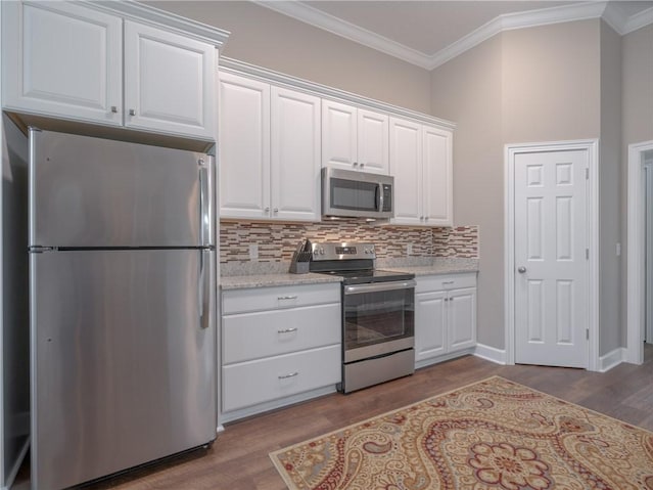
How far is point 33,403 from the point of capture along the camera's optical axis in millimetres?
1493

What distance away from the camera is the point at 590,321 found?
306 cm

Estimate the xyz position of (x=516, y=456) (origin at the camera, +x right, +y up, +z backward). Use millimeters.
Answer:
(1017, -1132, -1839)

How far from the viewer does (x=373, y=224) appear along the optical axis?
3.41m

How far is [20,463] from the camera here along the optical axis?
5.87 feet

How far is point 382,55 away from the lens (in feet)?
12.1

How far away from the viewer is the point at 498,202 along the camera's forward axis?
3.33 meters

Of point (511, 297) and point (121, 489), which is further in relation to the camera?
point (511, 297)

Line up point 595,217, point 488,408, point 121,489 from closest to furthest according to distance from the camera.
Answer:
point 121,489 → point 488,408 → point 595,217

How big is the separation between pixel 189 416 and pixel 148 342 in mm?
477

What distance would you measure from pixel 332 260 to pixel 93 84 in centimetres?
204

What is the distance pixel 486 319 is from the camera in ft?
11.2

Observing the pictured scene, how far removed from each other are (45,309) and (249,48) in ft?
8.10

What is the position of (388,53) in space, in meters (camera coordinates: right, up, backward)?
(0.67, 2.06, -3.72)

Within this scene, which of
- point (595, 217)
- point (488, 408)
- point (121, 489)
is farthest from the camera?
point (595, 217)

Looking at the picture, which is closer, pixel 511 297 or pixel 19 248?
pixel 19 248

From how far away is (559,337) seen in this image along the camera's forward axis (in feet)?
10.4

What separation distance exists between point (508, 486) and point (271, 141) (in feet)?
8.21

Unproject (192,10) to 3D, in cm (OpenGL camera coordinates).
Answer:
(-104, 182, -268)

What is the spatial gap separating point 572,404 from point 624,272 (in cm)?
163

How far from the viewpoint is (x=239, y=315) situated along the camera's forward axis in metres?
2.20

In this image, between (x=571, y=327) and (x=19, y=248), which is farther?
(x=571, y=327)

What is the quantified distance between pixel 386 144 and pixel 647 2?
100 inches
